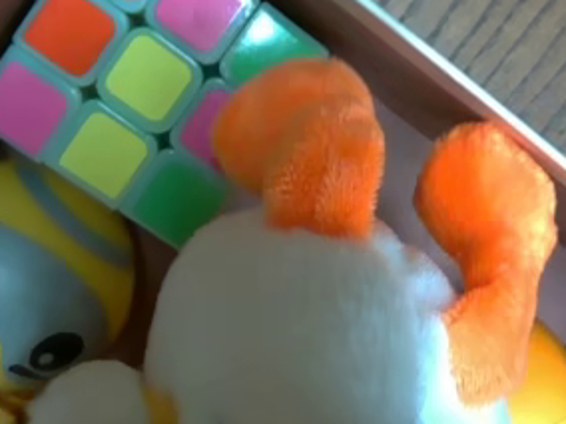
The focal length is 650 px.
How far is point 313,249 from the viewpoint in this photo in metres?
0.09

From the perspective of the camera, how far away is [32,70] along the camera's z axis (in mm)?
138

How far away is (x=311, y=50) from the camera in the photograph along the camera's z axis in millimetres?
139

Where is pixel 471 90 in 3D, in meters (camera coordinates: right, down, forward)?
(0.032, -0.021, 0.108)

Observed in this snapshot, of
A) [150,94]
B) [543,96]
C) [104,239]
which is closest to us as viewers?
[150,94]

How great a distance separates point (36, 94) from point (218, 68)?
3.8cm

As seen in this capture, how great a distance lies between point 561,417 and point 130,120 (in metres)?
0.13

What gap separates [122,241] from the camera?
0.541 feet

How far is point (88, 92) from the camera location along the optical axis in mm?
140

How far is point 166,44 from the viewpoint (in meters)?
0.14

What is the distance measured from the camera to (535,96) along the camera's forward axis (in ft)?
0.66

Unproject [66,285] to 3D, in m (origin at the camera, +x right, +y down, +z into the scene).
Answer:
(-0.050, 0.017, 0.153)

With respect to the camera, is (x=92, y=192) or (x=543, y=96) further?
(x=543, y=96)

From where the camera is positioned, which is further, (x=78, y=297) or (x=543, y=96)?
(x=543, y=96)

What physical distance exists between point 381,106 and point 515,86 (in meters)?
0.04

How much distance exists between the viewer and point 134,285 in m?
0.17

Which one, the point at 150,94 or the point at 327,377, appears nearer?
the point at 327,377

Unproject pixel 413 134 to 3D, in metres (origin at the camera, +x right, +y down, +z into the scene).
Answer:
(0.041, -0.024, 0.199)

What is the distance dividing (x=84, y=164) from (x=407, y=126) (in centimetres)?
10.0

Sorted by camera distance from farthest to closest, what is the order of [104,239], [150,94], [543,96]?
[543,96] → [104,239] → [150,94]

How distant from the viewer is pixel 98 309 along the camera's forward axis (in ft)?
0.52

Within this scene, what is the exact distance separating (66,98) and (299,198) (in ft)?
0.23

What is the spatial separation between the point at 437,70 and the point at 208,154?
0.181 feet
